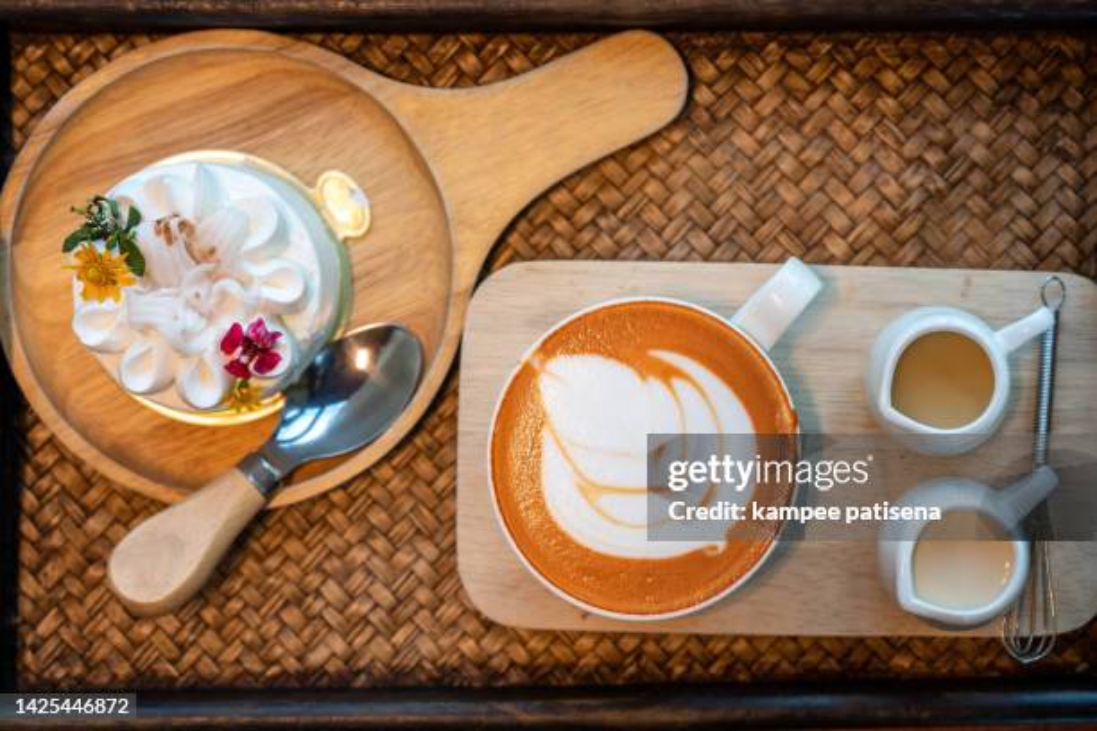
Measured point to point, the metal spoon at (302, 436) and the cupcake with white frosting at (205, 283) are 71 mm apart.
The camera depth at the metal spoon is 530 mm.
Taking depth into account, the white ceramic mug at (755, 330) and point (913, 72) are 127 mm apart.
The direct distance between the small white creamer pitcher at (945, 325) and the mini wire whisk at (1038, 588) works out to 108 mm.
The camera sees the mini wire whisk at a depth of 522 mm.
The distance between the camera and the cupcake with white frosting comes out to 492 mm.
The z-distance from the camera to the white ceramic mug at (755, 330) is 508 mm.
From where the picture was taken, point (913, 72) is about 551 mm away.
